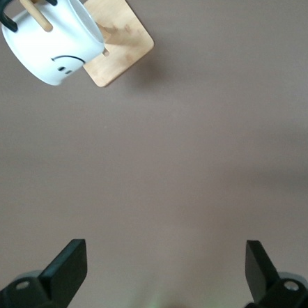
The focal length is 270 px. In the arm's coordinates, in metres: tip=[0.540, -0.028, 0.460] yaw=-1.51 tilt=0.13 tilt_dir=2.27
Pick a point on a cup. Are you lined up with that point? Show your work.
Cup: pixel (48, 40)
Where the gripper would land: (200, 146)
Error right in the image ≈ -0.155 m
Error up in the image ≈ 0.166 m
Image right, in the arm's axes = (cos(yaw), sin(yaw)) = (cos(-1.51), sin(-1.51)) = (0.061, -0.998)
Image up, in the arm's axes = (-sin(yaw), cos(yaw)) = (0.998, 0.061)
Move = error right × image right + error up × image up = -0.155 × (0.061, -0.998) + 0.166 × (0.998, 0.061) = (0.156, 0.165) m
Target = tip + move = (0.540, -0.028) + (0.156, 0.165) = (0.696, 0.137) m
Distance to move = √(0.156² + 0.165²) = 0.227 m
Lined up (within 0.02 m)? 0.227 ≥ 0.02, so no
